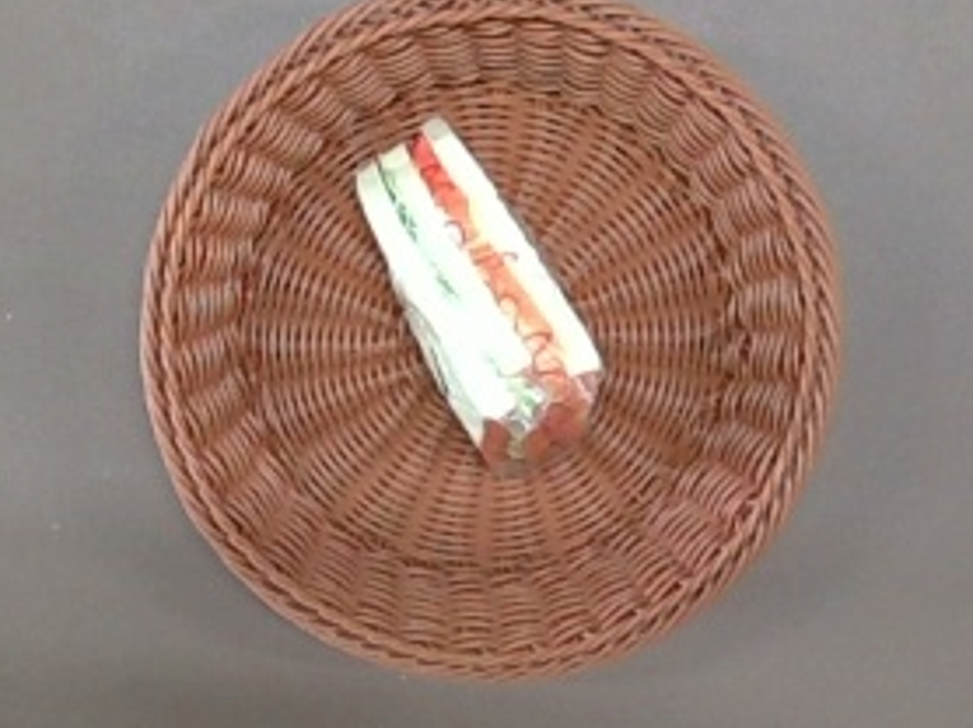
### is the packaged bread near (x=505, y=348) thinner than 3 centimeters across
Nope.

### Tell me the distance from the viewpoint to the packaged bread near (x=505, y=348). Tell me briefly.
Estimated at 50.0 centimeters.

